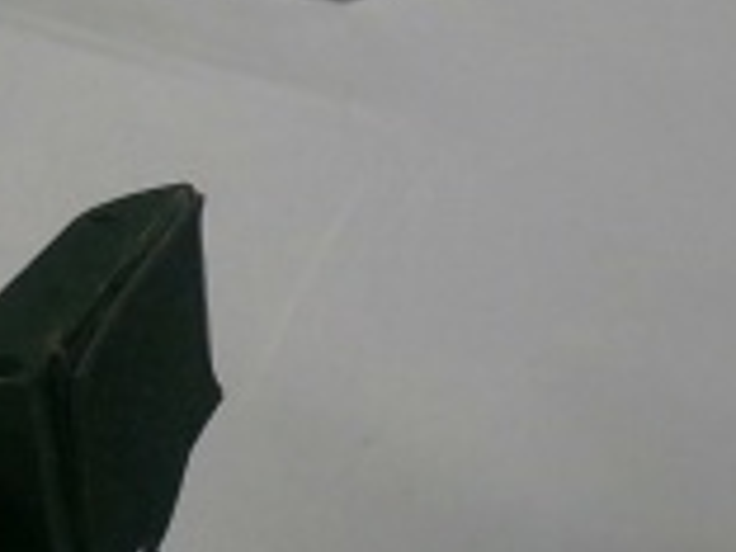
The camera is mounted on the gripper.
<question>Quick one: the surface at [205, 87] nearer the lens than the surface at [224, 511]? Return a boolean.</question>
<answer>False</answer>
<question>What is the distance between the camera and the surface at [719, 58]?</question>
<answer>25.8cm</answer>
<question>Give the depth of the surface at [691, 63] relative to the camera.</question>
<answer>25.8cm</answer>
